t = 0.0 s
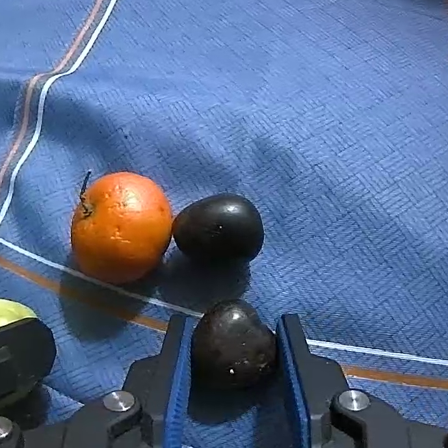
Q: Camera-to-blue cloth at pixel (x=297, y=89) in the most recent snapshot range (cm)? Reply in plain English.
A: From where the picture was taken, the blue cloth at pixel (x=297, y=89) in the most recent snapshot is about 16.3 cm away.
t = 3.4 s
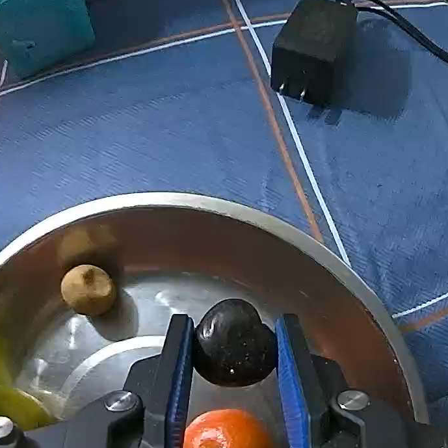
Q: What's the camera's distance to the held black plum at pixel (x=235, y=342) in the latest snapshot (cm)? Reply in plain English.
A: The held black plum at pixel (x=235, y=342) in the latest snapshot lies at roughly 11.2 cm from the camera.
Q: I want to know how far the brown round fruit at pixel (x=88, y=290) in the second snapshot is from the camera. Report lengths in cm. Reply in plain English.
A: Seen from the camera, the brown round fruit at pixel (x=88, y=290) in the second snapshot lies at a depth of 17.9 cm.
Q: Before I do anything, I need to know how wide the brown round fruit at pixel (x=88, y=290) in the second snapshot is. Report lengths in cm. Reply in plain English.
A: The real width of the brown round fruit at pixel (x=88, y=290) in the second snapshot is roughly 2.9 cm.
